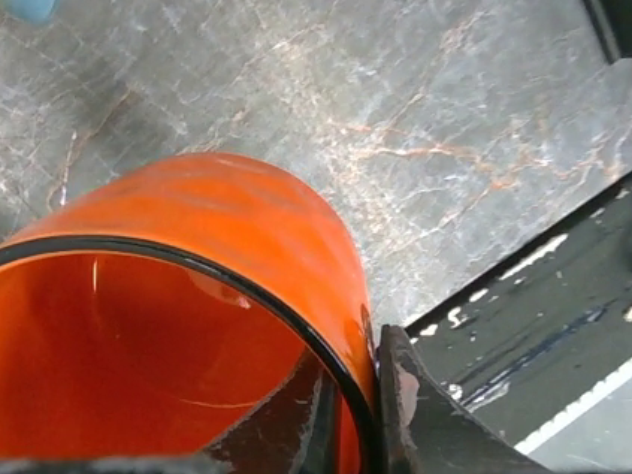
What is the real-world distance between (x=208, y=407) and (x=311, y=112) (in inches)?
5.92

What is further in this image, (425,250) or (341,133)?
(425,250)

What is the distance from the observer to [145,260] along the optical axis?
0.182 meters

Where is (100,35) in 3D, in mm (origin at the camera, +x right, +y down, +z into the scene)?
(-82, -77, 258)

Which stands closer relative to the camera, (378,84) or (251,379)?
(251,379)

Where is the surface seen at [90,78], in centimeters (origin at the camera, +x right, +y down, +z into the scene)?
(-8.7, -6.2, 26.2)

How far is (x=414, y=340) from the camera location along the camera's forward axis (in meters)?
0.347

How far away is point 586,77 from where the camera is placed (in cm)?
32.8

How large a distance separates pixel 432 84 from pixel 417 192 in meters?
0.052

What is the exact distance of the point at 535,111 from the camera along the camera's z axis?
1.069 feet

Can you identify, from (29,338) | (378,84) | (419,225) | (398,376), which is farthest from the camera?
(419,225)

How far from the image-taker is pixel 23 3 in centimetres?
17.5

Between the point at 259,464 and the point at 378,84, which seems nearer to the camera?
the point at 259,464

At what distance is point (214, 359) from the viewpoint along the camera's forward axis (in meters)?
0.189

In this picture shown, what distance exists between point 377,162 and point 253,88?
0.223ft

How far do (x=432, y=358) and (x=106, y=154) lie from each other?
7.83 inches

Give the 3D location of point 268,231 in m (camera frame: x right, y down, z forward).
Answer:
(-0.010, -0.001, 0.135)

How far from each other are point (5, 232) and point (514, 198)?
0.792 ft

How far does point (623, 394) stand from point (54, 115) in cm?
37.5

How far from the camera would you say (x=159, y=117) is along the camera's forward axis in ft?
0.898

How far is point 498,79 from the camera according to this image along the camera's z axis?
1.028ft

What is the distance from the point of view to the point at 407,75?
299mm

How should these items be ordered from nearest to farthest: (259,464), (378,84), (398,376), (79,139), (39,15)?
(259,464), (398,376), (39,15), (79,139), (378,84)
